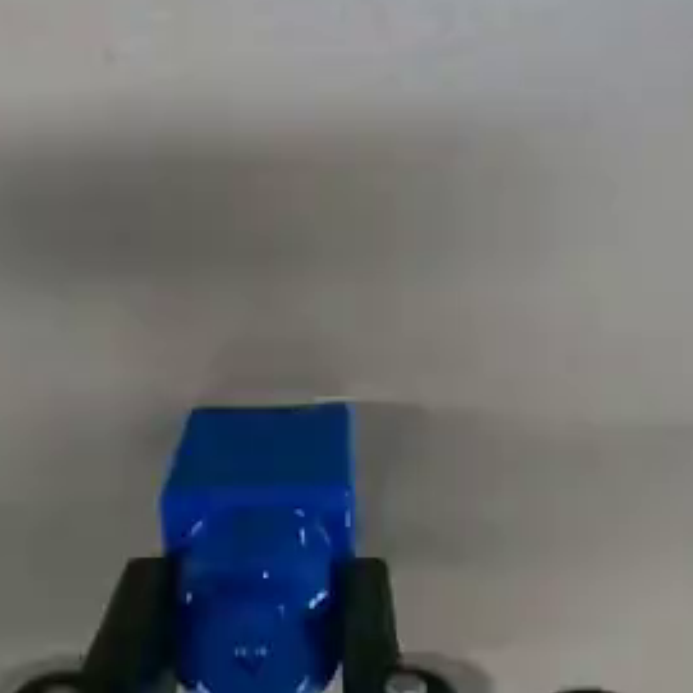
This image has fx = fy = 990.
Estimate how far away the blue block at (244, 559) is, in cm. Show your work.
Actual size ≈ 2.6 cm
Endpoints: (176, 561), (350, 556)
Size in the image = √((350 - 176)² + (561 - 556)²) = 174 px
Depth = focal length × actual size / size in the image = 990 × 2.6 / 174 = 14.8 cm
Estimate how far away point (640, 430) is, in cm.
18.5
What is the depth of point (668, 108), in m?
0.172
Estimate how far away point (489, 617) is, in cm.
19.4
